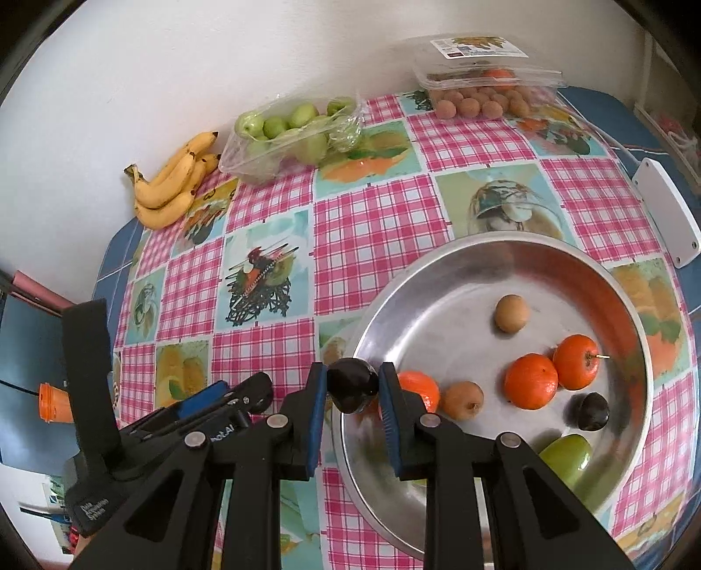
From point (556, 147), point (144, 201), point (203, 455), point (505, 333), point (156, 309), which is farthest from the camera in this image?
point (144, 201)

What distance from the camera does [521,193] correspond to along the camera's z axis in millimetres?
200

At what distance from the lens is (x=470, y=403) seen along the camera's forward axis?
0.146 metres

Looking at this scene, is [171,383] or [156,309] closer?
[171,383]

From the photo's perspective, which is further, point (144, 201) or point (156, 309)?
point (144, 201)

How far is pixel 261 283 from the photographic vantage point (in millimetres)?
264

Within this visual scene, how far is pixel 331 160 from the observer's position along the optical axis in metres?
0.293

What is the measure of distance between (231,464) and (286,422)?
0.89 inches

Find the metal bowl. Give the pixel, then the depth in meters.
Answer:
(482, 245), 0.168 meters

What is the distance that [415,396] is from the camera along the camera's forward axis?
96mm

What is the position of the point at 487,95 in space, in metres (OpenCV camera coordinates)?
(0.174, -0.259, 0.230)

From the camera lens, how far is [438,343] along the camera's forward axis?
0.615 feet

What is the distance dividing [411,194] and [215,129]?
35.9cm

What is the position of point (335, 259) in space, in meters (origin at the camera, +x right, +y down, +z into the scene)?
(-0.013, -0.038, 0.242)

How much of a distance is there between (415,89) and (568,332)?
0.377m

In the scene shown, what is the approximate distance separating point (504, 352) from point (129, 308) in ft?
1.759

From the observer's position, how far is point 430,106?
0.281m

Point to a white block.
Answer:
(666, 210)

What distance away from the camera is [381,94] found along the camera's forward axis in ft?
1.039
